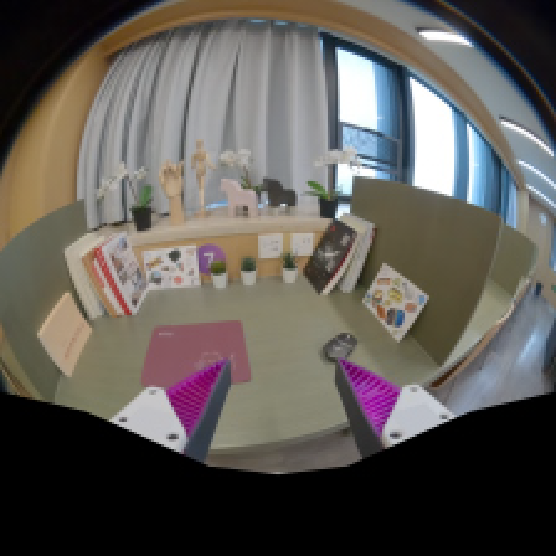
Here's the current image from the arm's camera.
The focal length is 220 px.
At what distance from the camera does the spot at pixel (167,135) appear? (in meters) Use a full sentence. From where the picture was taken, the spot at pixel (167,135) is about 0.741m away.
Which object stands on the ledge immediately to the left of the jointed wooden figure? A wooden model of a hand stands immediately to the left of the figure.
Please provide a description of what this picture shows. The picture shows a wide-angle view of a partitioned desk with books, small potted plants, a mat and a computer mouse, with decorations on a ledge before a curtained window and two gripper fingers in the foreground.
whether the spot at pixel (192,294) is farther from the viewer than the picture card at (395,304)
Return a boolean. True
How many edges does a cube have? Twelve edges.
